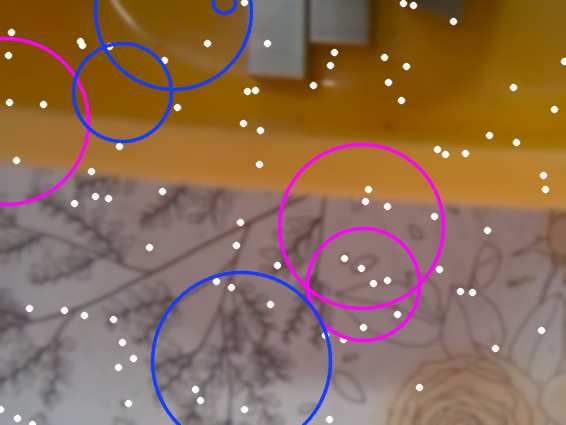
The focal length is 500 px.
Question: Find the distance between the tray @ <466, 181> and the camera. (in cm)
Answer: It's about 4.8 centimeters away.

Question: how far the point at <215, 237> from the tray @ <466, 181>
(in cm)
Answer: About 9.0 centimeters.

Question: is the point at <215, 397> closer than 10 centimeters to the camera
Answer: no

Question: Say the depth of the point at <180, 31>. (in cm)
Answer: Looks like 12.4 centimeters.

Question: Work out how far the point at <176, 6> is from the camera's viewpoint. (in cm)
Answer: It's 12.4 centimeters away.

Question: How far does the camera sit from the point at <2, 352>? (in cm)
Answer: I'd estimate 15.3 centimeters.

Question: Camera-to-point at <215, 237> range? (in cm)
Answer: About 13.2 centimeters from the camera.

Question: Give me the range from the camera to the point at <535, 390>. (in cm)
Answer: Maybe 10.7 centimeters.

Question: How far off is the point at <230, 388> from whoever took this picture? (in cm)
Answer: That's 13.3 centimeters.

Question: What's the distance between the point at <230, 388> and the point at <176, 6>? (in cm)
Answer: I'd say 8.2 centimeters.

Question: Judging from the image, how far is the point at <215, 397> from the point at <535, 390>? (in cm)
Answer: 7.9 centimeters

